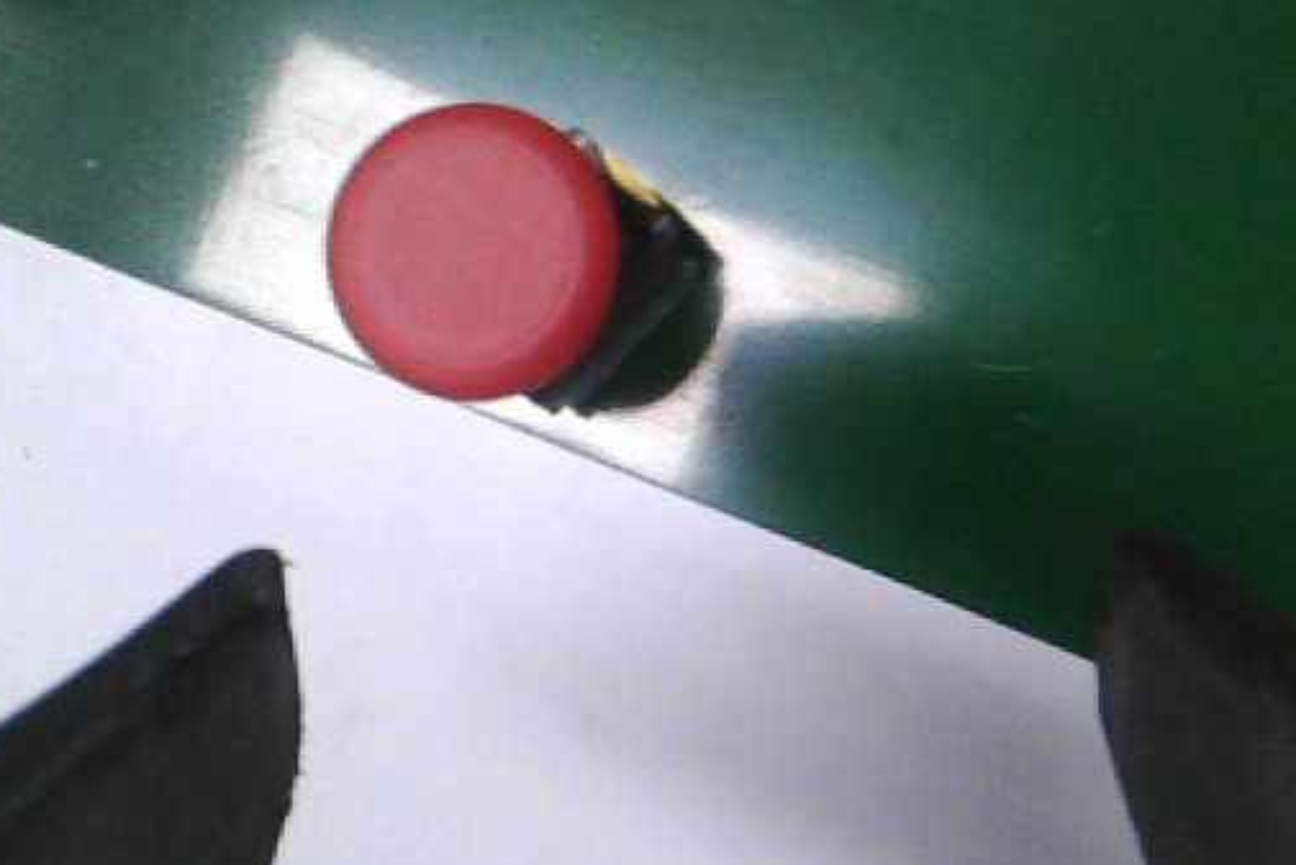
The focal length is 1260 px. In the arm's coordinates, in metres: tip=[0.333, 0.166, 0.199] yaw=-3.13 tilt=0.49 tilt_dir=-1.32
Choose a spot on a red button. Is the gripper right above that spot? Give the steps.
Red button: pixel (473, 239)
Where the gripper would land: (801, 541)
Gap right in the image ≈ -0.031 m
Gap up in the image ≈ 0.042 m
Image right, in the arm's axes = (cos(yaw), sin(yaw)) = (cos(-3.13), sin(-3.13)) = (-1.000, -0.012)
Image up, in the arm's axes = (-sin(yaw), cos(yaw)) = (0.012, -1.000)
Move = gap right × image right + gap up × image up = -0.031 × (-1.000, -0.012) + 0.042 × (0.012, -1.000) = (0.032, -0.042) m
New position = tip + move = (0.333, 0.166) + (0.032, -0.042) = (0.365, 0.124) m
Distance to move = √(0.032² + (-0.042)²) = 0.053 m
Lined up (within 0.02 m)? 0.053 ≥ 0.02, so no
